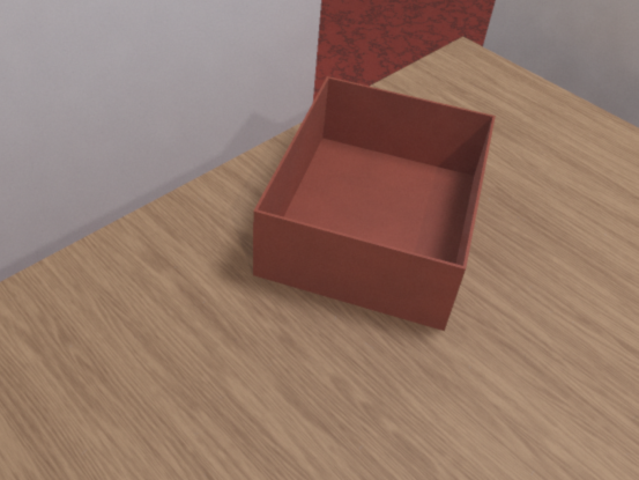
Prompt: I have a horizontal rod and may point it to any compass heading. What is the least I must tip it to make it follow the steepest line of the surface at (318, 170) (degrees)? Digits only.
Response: 0

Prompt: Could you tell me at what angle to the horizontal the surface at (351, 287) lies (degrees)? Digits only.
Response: 90

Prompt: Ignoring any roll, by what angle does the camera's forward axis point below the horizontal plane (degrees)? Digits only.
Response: 47

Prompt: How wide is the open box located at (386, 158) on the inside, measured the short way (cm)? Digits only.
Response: 19.4

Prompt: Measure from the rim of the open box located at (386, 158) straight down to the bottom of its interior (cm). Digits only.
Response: 9.0

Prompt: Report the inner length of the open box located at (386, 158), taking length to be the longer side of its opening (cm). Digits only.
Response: 23.6

